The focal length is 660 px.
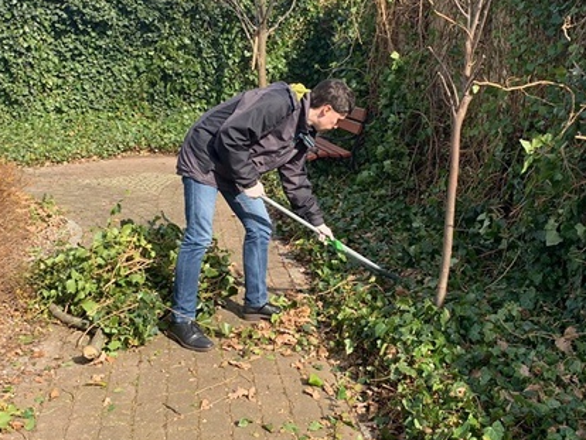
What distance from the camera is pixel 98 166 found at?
34.2 feet

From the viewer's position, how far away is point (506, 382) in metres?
3.45

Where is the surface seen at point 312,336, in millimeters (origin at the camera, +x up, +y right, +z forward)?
(-809, 134, 4538)

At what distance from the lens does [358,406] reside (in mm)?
3730

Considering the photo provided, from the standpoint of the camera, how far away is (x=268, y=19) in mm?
10903

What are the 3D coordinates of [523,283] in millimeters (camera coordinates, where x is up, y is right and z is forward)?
(-431, 1557, 4366)

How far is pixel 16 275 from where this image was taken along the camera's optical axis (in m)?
4.98

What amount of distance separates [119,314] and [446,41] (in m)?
3.92

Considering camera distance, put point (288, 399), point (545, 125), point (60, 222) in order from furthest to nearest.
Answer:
point (60, 222)
point (545, 125)
point (288, 399)

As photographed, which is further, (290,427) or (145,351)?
(145,351)

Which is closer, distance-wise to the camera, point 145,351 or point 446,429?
point 446,429

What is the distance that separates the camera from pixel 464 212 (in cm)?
535

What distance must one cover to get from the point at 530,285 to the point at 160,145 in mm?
8345

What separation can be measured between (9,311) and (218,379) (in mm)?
1714

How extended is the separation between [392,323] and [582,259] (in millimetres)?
1221

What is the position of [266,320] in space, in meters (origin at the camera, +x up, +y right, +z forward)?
(-0.73, -0.19, 4.72)

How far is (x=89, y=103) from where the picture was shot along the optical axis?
40.0 feet

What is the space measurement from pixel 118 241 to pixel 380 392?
2.20m

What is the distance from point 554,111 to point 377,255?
1856 mm

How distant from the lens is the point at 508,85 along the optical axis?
502cm

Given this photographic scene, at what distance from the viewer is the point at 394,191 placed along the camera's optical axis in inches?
268

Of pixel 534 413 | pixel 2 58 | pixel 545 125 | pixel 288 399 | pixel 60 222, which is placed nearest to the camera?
pixel 534 413

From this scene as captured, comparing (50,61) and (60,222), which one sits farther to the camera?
(50,61)
